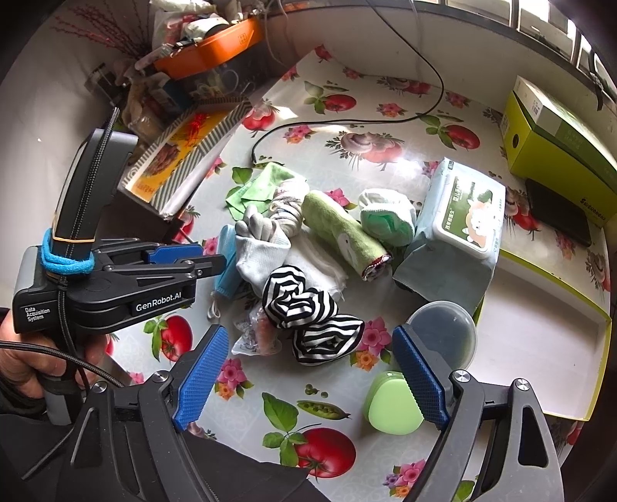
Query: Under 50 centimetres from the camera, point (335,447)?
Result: Yep.
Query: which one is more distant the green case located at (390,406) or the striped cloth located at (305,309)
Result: The striped cloth.
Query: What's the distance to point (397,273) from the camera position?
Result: 22.5 centimetres.
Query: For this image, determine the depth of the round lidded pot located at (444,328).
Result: 17.1 centimetres.
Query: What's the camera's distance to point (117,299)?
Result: 8.9 centimetres.
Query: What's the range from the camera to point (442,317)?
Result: 17.3 centimetres.
